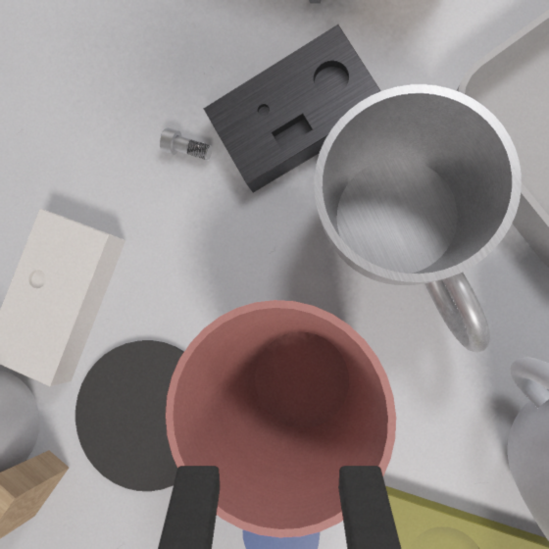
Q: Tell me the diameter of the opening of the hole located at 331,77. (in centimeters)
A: 2 cm.
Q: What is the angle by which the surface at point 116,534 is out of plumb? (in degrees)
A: 90°.
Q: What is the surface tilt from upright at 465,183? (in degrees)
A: 7°.
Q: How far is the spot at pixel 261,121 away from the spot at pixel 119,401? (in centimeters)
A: 20 cm.
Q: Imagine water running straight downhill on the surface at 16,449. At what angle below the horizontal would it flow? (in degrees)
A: 85°.
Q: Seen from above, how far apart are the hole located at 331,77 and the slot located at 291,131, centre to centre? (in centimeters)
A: 4 cm.
